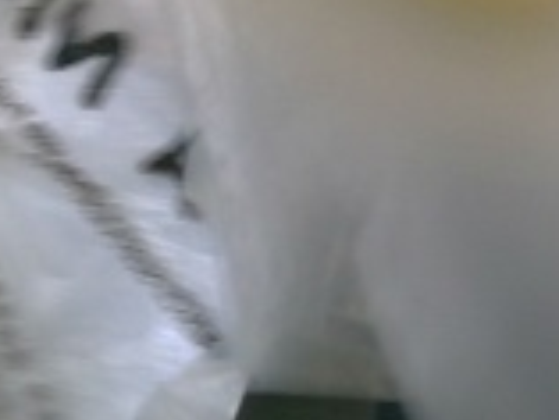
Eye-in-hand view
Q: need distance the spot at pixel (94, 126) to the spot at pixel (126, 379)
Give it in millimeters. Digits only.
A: 38
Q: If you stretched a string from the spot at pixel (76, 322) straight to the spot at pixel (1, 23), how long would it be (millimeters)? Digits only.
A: 47
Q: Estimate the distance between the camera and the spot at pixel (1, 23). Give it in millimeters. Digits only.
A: 120
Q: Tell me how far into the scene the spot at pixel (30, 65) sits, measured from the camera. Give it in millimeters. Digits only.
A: 118
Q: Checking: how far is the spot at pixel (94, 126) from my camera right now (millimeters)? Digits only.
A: 115
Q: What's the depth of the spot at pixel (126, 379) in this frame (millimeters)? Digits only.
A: 117
